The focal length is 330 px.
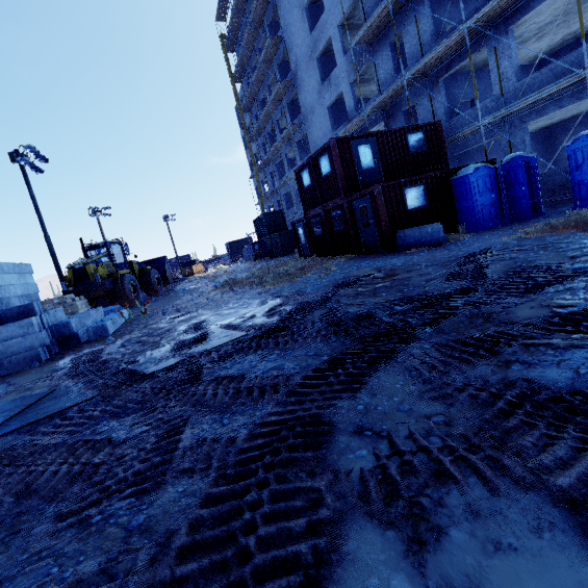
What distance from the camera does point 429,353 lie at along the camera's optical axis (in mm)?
3357

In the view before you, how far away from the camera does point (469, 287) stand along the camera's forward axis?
5.28 meters

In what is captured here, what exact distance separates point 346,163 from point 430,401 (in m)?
13.8

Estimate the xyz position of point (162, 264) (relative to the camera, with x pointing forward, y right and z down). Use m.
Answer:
(26.38, -10.46, -2.34)

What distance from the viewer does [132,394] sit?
14.2 feet

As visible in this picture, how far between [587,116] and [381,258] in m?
17.7

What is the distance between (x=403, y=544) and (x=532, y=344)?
7.41ft

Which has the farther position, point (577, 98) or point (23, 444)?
point (577, 98)

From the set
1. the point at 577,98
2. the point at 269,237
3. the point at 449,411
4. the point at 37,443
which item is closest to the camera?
the point at 449,411

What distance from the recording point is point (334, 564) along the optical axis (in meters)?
1.43

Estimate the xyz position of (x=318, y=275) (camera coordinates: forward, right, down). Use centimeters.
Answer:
(1111, 82, -63)

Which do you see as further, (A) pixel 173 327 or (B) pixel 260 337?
(A) pixel 173 327

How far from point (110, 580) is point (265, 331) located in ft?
15.0

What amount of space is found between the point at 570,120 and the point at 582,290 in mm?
22759

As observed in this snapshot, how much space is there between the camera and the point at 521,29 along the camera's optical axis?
50.9 feet

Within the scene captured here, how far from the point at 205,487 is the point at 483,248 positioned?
8.57m

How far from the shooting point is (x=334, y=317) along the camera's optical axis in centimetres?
577

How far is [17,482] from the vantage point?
281 centimetres

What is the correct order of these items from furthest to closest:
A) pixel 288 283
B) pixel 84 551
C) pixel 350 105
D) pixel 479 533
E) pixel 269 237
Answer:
1. pixel 269 237
2. pixel 350 105
3. pixel 288 283
4. pixel 84 551
5. pixel 479 533

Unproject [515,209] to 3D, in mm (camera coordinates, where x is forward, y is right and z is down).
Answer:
(12270, 8136, -3108)

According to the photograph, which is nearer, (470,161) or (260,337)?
(260,337)

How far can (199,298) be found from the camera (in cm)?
1437

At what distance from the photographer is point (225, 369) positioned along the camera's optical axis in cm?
477
